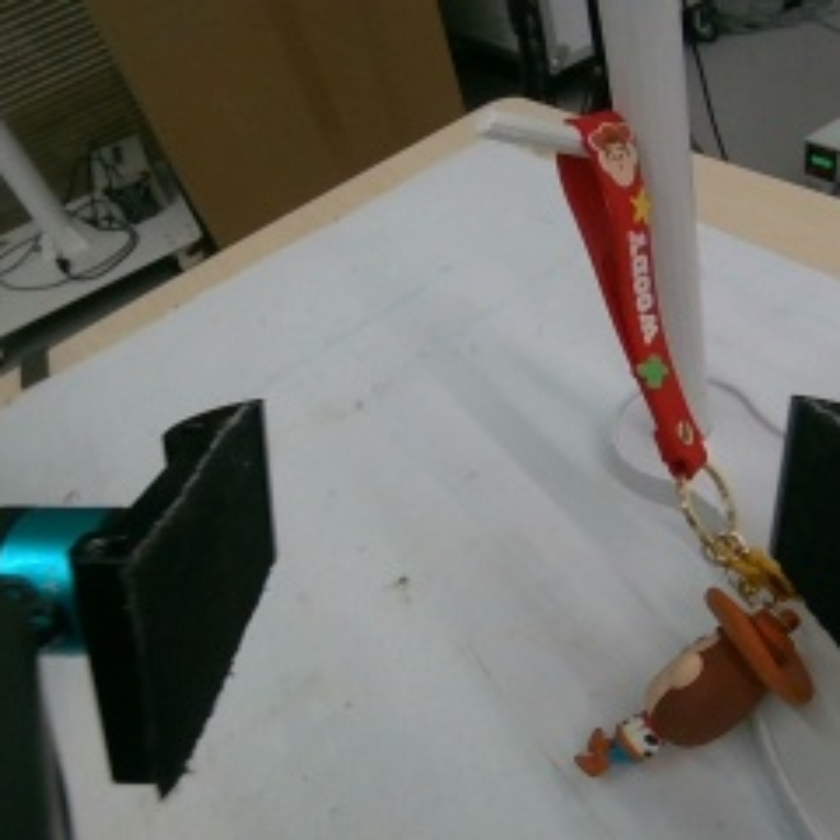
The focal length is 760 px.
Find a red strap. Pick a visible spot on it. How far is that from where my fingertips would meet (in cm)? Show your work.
Where the fingertips would meet: pixel (504, 463), depth: about 11.2 cm
Red strap: pixel (600, 180), depth: about 21.1 cm
Ahead = object depth - fingertip depth = 21.1 - 11.2 = 9.9 cm
Right of the fingertips: about 3.4 cm
Down from the fingertips: about -7.3 cm
Distance = sqrt(ahead^2 + right^2 + down^2) = sqrt(9.9^2 + 3.4^2 + (-7.3)^2) = 12.8 cm
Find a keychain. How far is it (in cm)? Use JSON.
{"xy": [740, 663], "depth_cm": 20.7}
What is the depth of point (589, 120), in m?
0.207
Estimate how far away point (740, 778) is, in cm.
21.9
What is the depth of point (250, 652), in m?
0.300
